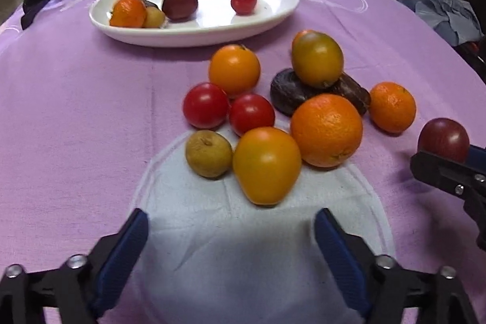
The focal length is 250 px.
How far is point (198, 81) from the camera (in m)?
0.192
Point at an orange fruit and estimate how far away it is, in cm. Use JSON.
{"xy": [326, 127], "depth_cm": 12.6}
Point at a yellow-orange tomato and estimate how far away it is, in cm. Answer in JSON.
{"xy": [266, 163], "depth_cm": 11.9}
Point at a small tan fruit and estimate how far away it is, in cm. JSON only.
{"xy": [208, 151], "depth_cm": 13.0}
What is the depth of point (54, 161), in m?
0.146
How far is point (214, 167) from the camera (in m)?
0.132
